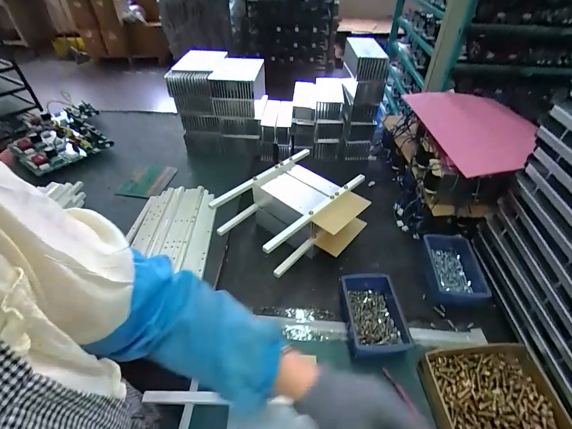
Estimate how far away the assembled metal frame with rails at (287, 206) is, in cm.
64.3
